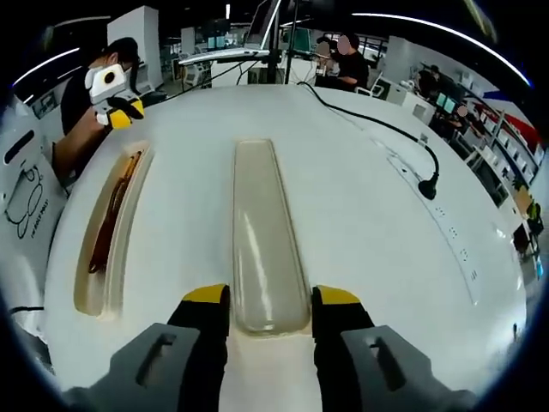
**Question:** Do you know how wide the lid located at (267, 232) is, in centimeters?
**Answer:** 5.1 cm or so.

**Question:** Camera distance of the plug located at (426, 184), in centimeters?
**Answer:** It's roughly 21.1 cm from the lens.

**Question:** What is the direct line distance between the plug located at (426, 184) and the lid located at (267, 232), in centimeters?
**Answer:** 26.7 cm

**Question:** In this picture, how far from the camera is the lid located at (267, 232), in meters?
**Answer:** Roughly 0.148 m.

